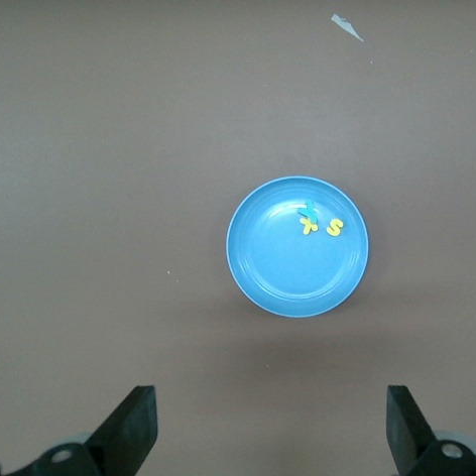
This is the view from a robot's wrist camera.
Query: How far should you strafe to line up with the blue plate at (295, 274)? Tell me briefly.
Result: Around 0.7 centimeters to the right.
